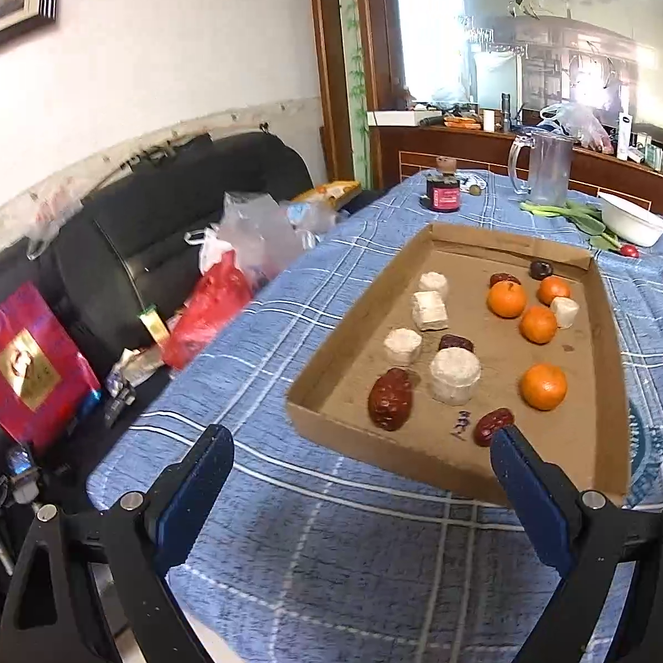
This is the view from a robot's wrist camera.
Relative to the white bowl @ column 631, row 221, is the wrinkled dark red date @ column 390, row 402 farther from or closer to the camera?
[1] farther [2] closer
2
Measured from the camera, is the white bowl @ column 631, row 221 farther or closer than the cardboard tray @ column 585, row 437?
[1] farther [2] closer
1
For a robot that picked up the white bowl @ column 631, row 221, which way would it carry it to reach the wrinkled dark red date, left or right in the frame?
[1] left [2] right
1
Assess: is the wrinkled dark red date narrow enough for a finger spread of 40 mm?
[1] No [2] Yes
2
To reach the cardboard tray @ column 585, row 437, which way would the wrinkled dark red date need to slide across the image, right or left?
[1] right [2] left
1
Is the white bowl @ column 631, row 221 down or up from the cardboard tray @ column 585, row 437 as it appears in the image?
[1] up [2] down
1
